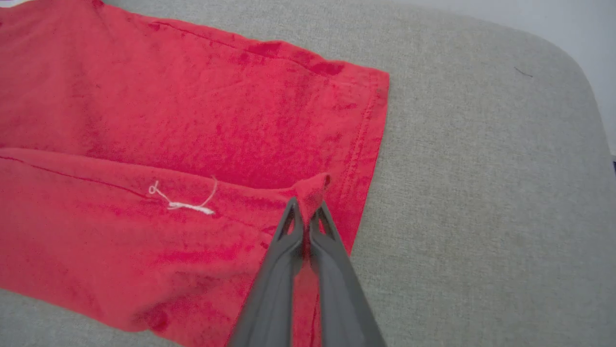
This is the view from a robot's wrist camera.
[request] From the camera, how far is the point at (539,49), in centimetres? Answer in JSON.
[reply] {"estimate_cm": 24.7}
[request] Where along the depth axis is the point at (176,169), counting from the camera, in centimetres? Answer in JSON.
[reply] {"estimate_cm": 16.1}
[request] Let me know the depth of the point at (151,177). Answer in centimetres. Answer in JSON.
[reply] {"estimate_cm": 14.6}
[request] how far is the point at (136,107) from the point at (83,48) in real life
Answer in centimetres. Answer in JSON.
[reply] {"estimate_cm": 8.3}
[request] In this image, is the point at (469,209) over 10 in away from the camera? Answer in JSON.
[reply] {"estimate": false}
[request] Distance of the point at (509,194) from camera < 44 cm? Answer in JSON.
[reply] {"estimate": true}
